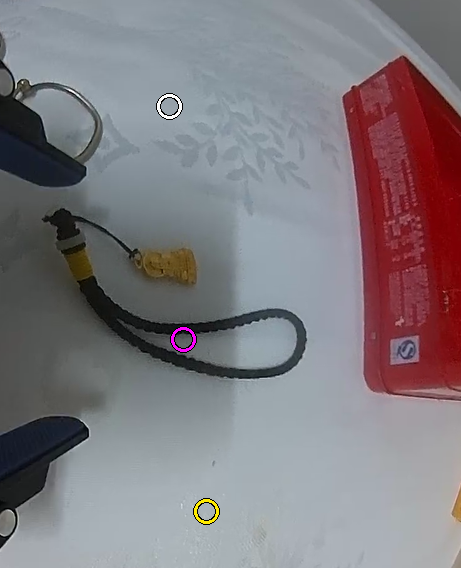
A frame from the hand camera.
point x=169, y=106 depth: 185 mm.
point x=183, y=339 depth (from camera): 159 mm.
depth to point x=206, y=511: 145 mm.
